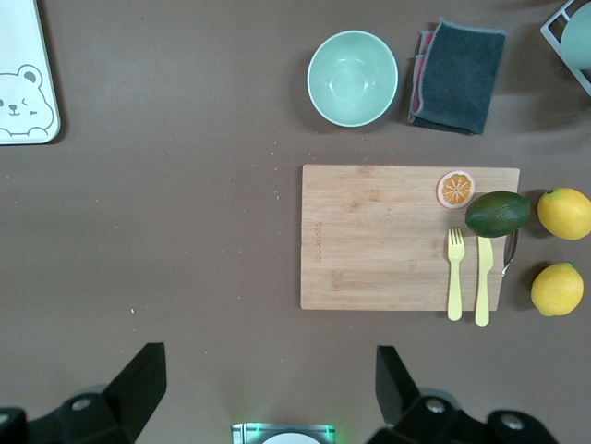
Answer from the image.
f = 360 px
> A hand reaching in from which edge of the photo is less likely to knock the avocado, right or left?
left
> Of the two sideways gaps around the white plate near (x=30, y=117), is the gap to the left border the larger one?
no
